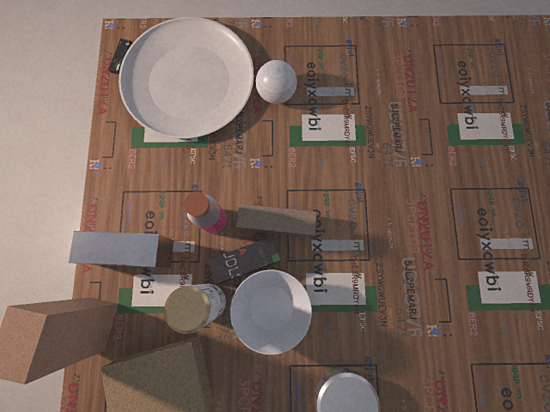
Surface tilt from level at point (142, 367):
0 deg
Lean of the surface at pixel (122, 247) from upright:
90 deg
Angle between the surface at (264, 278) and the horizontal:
64 deg
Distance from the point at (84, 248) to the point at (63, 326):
11 cm
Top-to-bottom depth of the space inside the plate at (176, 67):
2 cm
